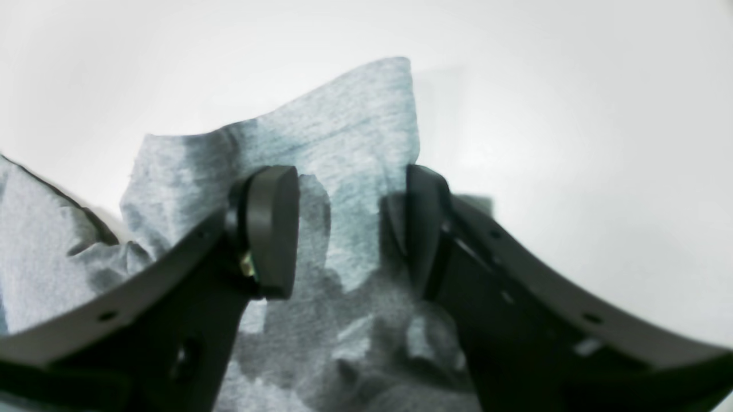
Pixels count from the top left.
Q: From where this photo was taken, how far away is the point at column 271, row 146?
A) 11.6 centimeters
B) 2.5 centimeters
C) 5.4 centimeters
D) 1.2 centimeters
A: A
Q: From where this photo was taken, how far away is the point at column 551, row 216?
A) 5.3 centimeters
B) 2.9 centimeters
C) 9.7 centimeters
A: C
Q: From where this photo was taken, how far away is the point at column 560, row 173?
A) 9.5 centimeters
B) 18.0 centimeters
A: A
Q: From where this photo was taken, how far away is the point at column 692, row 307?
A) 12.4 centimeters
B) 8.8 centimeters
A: B
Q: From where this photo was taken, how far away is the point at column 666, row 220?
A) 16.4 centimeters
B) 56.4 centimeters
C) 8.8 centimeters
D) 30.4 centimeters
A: C
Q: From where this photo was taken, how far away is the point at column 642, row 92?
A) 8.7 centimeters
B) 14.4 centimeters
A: A
